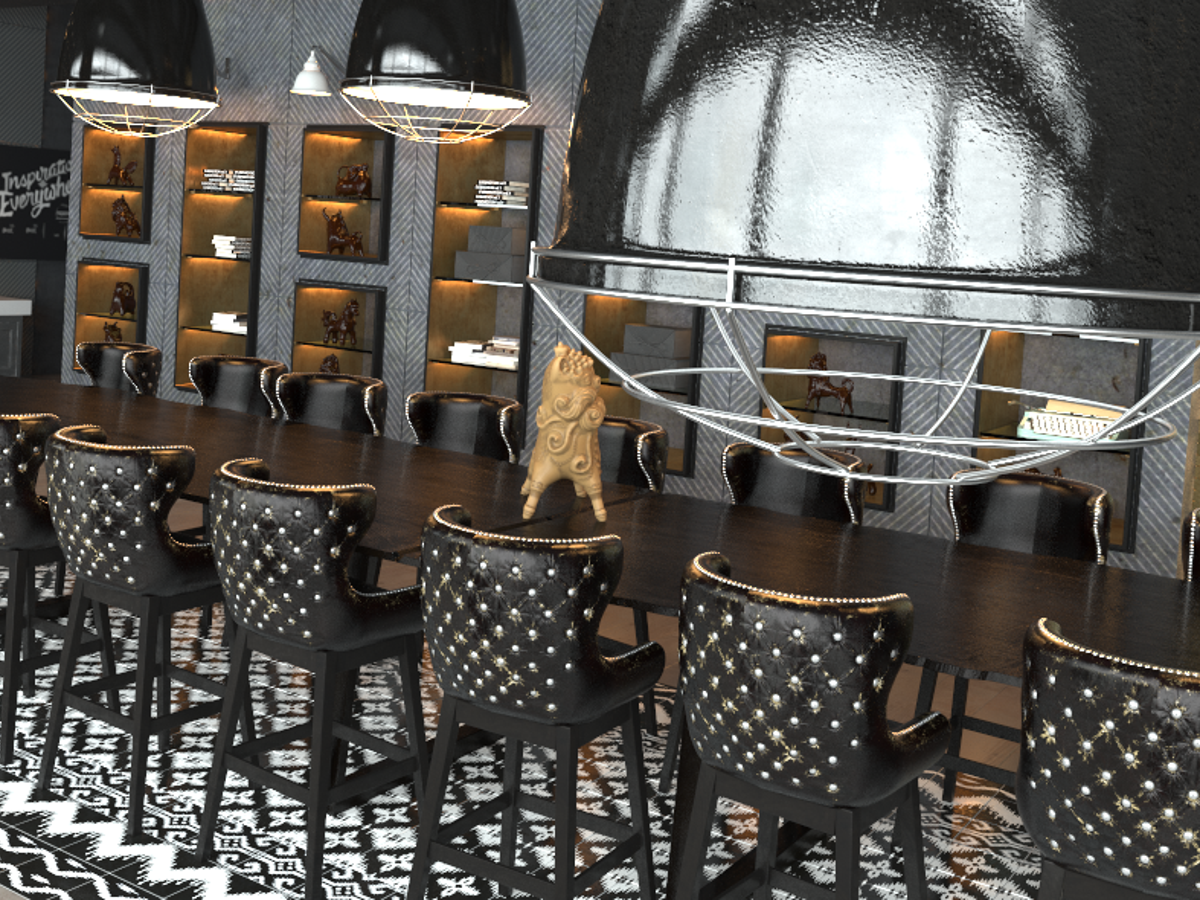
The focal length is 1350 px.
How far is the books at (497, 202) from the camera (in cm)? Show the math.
Endpoints: (473, 202), (526, 203)
True size ≈ 31.4 cm
Size in pixels = √((526 - 473)² + (203 - 202)²) = 53 px
Depth = focal length × true size / size in pixels = 1350 × 31.4 / 53 = 799.8 cm
